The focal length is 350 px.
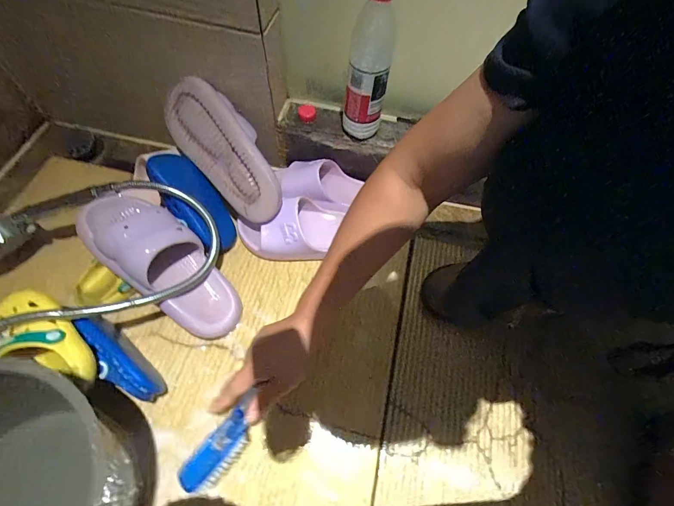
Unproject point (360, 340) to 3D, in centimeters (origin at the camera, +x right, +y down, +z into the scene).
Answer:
(3.7, 13.9, 55.0)

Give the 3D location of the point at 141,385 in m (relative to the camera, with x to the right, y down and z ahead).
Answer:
(-0.252, 0.171, 0.446)

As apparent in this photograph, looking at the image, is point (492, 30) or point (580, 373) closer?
point (580, 373)

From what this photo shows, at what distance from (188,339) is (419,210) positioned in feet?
1.302

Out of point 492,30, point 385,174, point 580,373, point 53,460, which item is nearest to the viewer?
point 385,174

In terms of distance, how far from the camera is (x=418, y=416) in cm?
49.4

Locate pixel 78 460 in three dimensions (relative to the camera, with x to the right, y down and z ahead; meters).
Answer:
(-0.329, 0.264, 0.439)

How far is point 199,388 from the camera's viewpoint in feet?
1.630

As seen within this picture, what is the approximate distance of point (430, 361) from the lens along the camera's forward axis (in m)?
0.530

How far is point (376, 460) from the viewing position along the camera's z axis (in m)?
0.463

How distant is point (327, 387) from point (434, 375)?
0.163 metres

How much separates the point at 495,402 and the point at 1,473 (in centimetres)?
62.1

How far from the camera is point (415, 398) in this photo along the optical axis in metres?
0.505

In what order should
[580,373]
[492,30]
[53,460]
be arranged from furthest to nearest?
[492,30], [580,373], [53,460]

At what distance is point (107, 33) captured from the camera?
537mm

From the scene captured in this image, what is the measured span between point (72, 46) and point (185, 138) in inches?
10.11

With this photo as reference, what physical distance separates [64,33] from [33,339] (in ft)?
1.619

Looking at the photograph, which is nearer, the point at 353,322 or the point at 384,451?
the point at 384,451

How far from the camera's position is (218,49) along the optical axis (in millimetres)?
527

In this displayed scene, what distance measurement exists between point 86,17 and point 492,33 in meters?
0.632

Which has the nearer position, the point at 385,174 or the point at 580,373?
the point at 385,174

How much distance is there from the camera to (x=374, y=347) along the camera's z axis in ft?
1.799

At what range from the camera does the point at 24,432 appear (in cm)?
41.8
